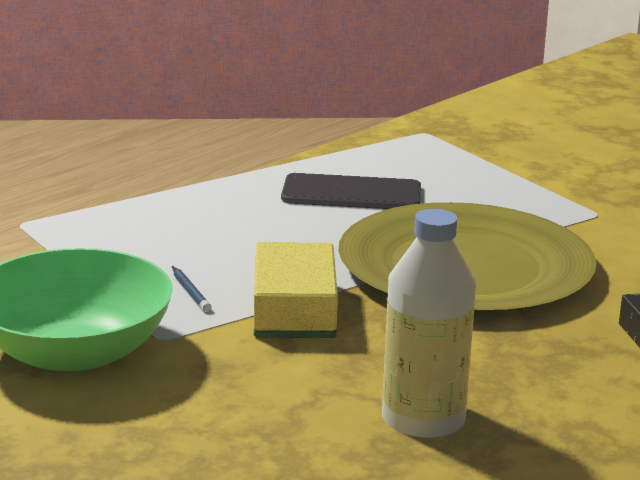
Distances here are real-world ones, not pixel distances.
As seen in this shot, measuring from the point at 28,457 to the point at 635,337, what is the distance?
0.513 m

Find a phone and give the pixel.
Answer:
(350, 191)

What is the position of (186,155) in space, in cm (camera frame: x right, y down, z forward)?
(-35.6, -22.5, 389.9)

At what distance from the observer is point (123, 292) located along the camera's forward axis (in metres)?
1.238

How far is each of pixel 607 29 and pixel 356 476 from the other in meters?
3.168

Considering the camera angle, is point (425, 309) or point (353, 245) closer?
point (425, 309)

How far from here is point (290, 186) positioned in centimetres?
150.7

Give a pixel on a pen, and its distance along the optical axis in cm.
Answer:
(191,289), 128.4 cm

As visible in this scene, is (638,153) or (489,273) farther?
(638,153)

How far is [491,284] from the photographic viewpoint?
1317mm

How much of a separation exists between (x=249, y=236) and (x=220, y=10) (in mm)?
2714

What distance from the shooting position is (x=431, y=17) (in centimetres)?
410.8

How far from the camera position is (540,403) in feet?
3.730

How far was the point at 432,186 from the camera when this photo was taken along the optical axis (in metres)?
1.540

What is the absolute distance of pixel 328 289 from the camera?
1.215m

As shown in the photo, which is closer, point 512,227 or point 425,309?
point 425,309

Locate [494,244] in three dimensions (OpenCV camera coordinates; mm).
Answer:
(167, 4, 1398)

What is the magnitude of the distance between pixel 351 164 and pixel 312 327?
407 mm

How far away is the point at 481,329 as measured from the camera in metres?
1.248
